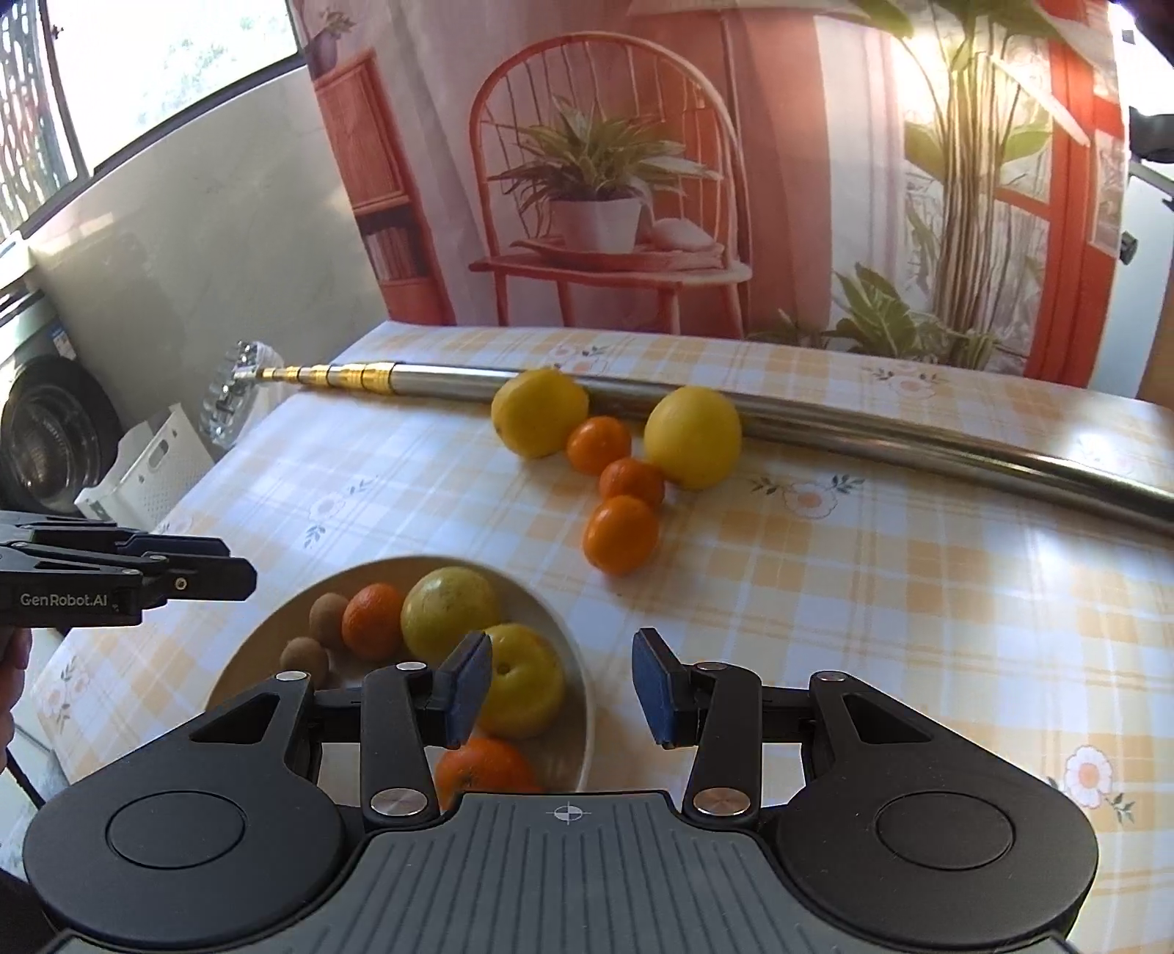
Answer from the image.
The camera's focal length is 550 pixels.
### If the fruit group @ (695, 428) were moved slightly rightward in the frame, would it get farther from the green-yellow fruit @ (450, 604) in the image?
yes

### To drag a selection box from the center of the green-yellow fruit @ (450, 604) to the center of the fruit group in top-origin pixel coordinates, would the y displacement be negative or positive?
negative

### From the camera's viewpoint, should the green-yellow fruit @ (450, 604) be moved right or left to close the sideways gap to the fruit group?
right

